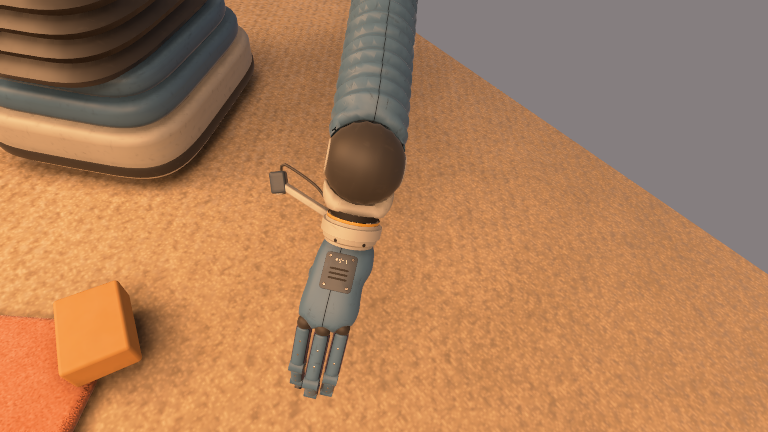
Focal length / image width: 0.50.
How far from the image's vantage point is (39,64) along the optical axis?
686 millimetres

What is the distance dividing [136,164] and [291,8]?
992mm

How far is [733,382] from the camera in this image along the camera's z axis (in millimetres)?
718

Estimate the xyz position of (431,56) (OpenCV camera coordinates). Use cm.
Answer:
(16.6, -55.6, 138.5)

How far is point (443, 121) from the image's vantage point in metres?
1.145

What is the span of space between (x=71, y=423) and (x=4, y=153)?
0.692 meters

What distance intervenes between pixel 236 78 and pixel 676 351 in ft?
3.800

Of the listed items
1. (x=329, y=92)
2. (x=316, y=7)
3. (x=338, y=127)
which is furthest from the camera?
(x=316, y=7)

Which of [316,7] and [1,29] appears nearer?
[1,29]

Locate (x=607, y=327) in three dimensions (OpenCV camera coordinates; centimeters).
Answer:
(43.0, 21.5, 76.5)

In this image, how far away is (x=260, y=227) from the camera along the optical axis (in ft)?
2.746

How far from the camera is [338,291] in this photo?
0.413 m

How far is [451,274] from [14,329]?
0.747 metres

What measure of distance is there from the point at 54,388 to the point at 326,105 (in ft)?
2.815

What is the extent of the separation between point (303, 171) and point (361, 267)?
0.583m

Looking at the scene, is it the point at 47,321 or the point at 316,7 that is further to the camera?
the point at 316,7

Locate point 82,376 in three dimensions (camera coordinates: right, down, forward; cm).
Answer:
(-43.1, 23.0, 56.8)

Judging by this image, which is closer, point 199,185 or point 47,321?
point 47,321

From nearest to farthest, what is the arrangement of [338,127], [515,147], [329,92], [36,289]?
1. [338,127]
2. [36,289]
3. [515,147]
4. [329,92]

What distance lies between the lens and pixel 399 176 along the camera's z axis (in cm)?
40.2

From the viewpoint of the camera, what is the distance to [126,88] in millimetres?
749

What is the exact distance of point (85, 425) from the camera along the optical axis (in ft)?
1.892

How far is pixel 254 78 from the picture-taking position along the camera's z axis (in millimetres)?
1191
